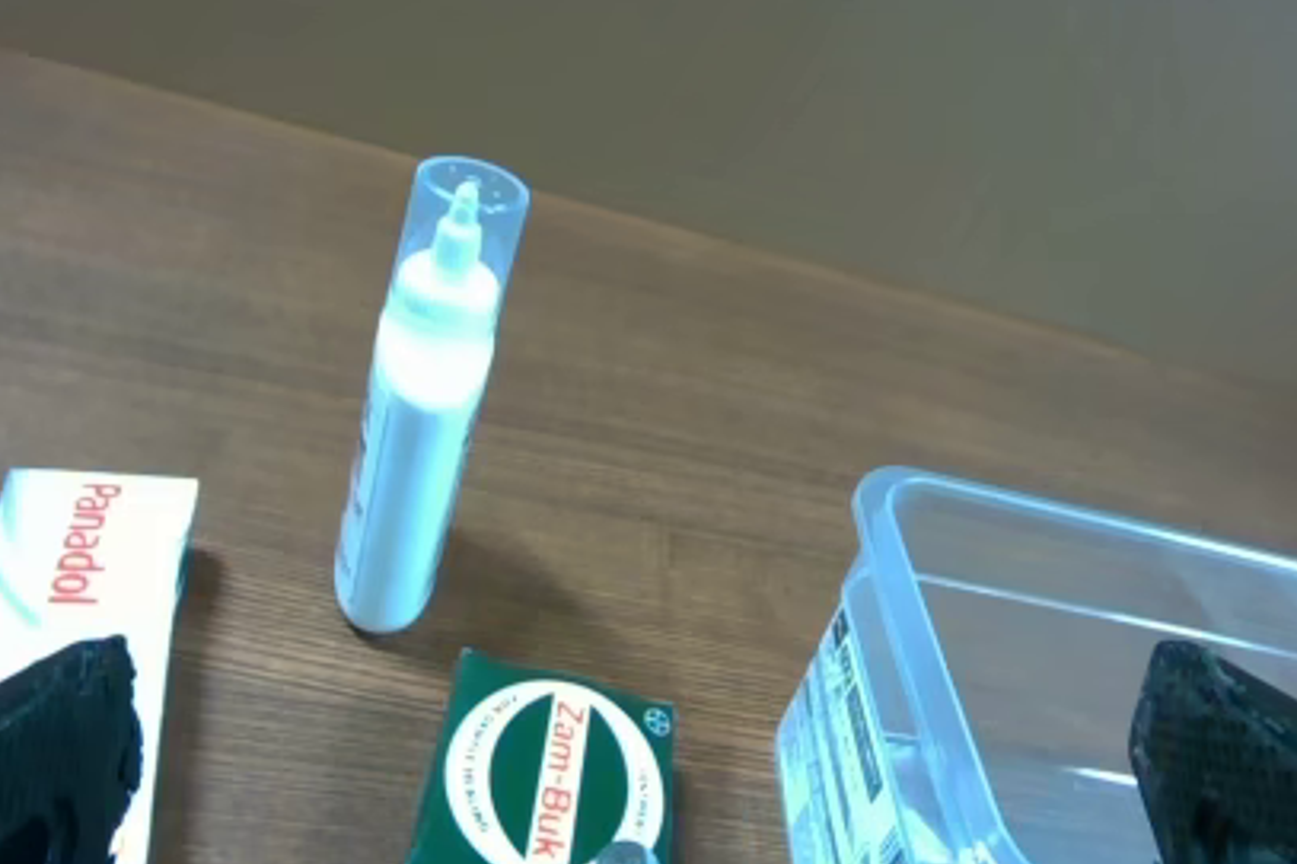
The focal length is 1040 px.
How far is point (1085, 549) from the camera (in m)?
0.293
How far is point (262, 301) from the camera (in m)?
0.437
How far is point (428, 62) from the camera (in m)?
0.579
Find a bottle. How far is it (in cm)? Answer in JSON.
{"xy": [419, 403], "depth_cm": 26.2}
